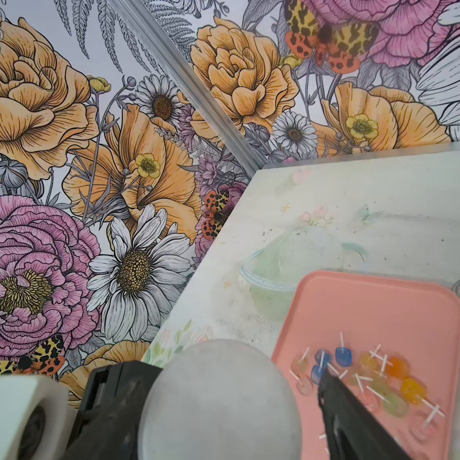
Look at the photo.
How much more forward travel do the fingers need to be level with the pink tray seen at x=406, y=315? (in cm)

roughly 19 cm

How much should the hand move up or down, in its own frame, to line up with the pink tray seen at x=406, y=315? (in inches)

6 in down

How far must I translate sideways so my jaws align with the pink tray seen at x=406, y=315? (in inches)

9 in right

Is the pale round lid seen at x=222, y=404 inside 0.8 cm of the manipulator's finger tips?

nope

